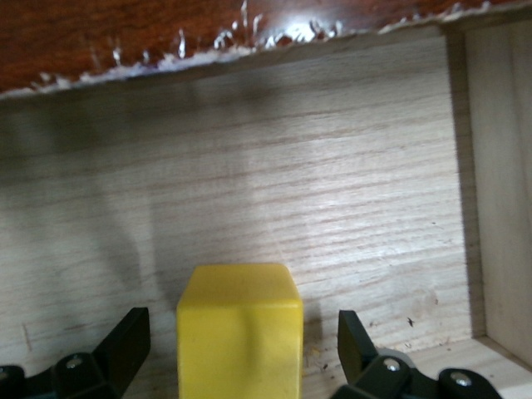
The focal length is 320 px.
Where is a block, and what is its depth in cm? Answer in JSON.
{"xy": [238, 311], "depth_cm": 12.3}
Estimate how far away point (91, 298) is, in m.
0.166
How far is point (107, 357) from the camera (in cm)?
11.3
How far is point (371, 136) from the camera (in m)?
0.168
